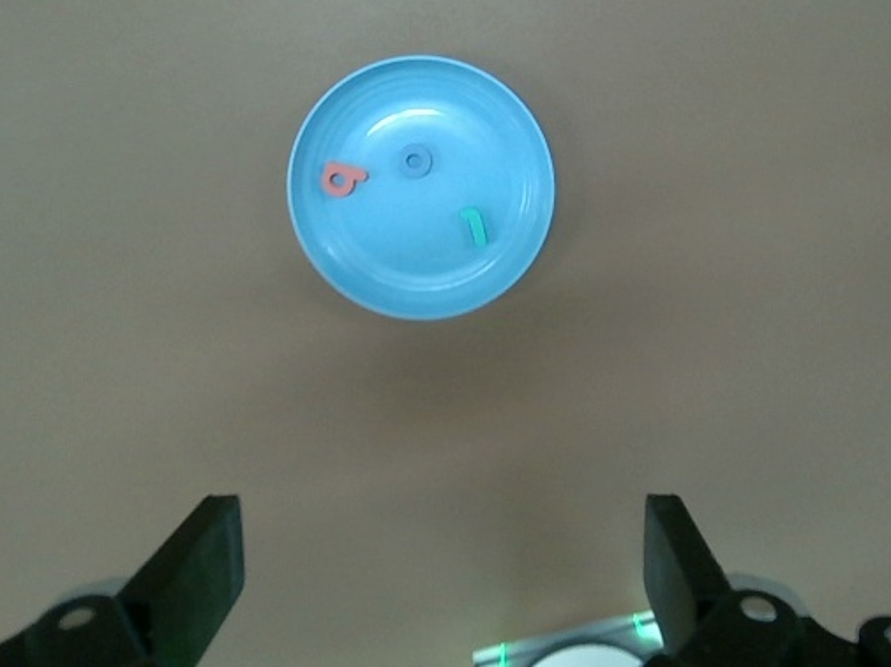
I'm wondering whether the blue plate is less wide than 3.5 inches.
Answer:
No.
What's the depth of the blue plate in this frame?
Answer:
Approximately 20.5 inches.
